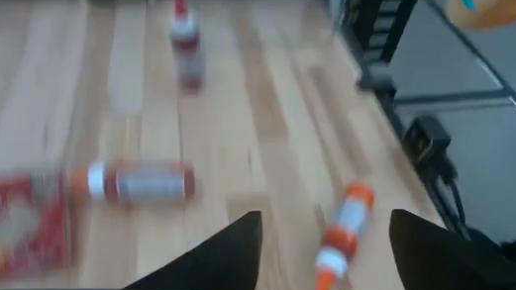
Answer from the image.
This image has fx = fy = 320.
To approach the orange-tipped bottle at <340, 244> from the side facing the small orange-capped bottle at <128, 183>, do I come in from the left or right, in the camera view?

left

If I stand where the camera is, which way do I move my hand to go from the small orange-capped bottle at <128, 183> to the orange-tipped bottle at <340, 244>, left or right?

right

